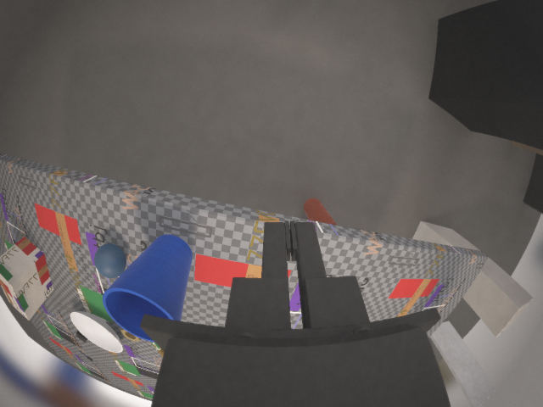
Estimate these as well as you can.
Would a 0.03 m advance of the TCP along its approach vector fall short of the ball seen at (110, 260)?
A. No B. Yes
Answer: A. No
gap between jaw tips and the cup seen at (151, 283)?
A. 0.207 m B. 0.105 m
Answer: B. 0.105 m
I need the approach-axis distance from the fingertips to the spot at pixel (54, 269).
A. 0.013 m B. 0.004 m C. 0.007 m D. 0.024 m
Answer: D. 0.024 m
